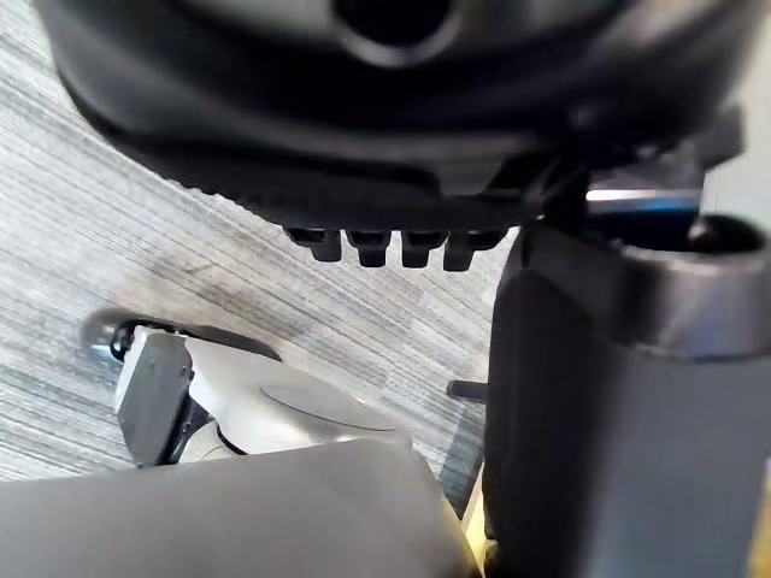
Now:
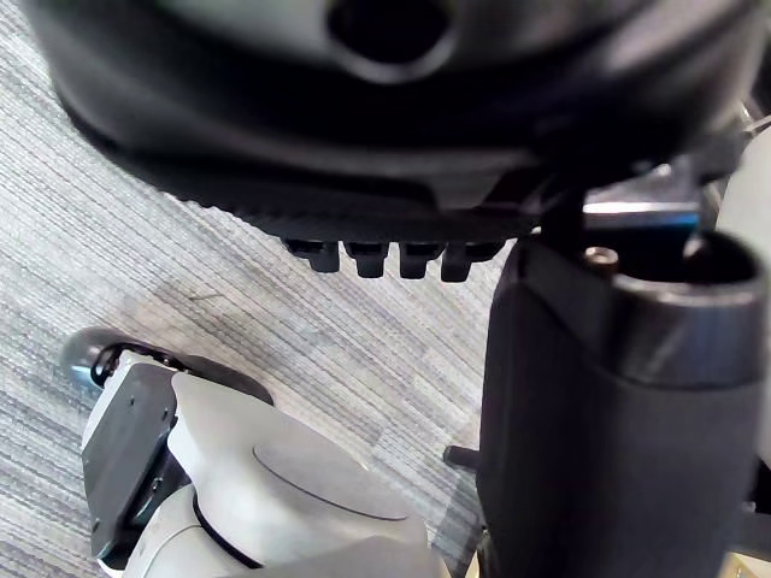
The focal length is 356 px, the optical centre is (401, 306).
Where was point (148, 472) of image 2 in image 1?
[177, 418]
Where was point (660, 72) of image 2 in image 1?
on the gripper
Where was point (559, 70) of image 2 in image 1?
on the gripper
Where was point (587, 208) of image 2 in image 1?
moved
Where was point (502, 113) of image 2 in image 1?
on the gripper
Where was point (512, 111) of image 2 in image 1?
on the gripper
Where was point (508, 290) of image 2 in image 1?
on the gripper
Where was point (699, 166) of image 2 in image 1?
on the gripper
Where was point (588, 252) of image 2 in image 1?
moved
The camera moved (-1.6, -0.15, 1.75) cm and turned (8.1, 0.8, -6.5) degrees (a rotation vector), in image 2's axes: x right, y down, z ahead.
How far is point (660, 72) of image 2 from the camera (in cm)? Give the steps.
In image 1: it moves with the camera, so can't triangulate
Depth by eye ≈ 3.6 cm
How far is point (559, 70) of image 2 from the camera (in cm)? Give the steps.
In image 1: it moves with the camera, so can't triangulate
Depth by eye ≈ 3.8 cm
